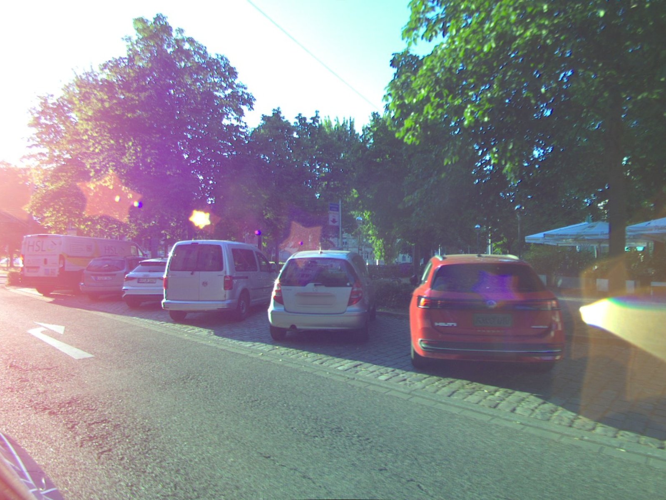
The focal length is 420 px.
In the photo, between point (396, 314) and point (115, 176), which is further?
point (115, 176)

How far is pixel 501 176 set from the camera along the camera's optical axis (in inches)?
362

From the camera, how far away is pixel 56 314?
38.6 ft

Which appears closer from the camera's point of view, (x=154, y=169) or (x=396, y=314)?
(x=396, y=314)

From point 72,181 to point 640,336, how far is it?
25.4 metres

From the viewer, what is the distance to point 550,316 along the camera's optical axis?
4.37 m

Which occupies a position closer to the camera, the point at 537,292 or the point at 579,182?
the point at 537,292

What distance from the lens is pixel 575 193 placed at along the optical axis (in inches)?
422

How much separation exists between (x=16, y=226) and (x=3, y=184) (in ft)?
30.8

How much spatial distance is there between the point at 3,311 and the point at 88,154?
13834 millimetres

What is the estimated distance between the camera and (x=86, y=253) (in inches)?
657

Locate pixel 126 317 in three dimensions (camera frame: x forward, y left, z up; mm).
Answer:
(10809, 5296, -1679)

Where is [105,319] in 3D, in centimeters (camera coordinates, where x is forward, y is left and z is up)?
(1060, 571, -171)

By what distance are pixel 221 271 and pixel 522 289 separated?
637 cm

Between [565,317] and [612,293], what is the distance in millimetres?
3999

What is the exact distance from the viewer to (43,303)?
48.7 feet

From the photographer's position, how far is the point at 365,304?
22.7ft

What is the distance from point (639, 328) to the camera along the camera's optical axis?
6.87 meters

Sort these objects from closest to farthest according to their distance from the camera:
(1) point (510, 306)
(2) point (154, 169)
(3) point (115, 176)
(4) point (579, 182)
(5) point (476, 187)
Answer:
(1) point (510, 306)
(5) point (476, 187)
(4) point (579, 182)
(3) point (115, 176)
(2) point (154, 169)

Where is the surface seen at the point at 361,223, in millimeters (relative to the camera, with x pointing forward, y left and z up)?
(25083, -1749, 1536)

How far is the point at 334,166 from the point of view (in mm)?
29979

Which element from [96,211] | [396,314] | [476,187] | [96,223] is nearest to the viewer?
[476,187]

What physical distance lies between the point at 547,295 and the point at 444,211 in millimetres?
4719
